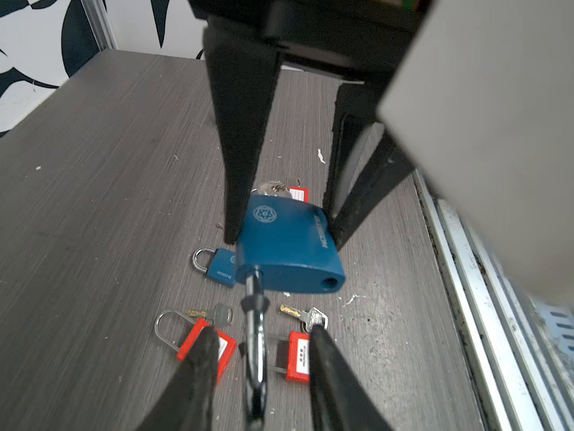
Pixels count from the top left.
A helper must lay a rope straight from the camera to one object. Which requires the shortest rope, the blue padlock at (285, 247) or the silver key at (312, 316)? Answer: The blue padlock.
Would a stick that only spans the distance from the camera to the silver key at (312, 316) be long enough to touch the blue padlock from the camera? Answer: Yes.
